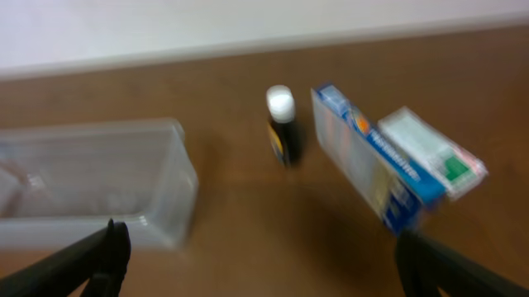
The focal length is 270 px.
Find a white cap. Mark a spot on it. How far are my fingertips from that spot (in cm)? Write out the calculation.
Where the fingertips would meet: at (261, 245), depth: about 9.5 cm
White cap: at (279, 99), depth: about 30.4 cm
Forward = object depth - fingertip depth = 30.4 - 9.5 = 20.9 cm
Right of the fingertips: about 2.0 cm
Down from the fingertips: about -8.9 cm
Distance = sqrt(forward^2 + right^2 + down^2) = sqrt(20.9^2 + 2.0^2 + (-8.9)^2) = 22.8 cm
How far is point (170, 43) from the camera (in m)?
0.586
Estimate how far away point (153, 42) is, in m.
0.587
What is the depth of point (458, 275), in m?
0.066
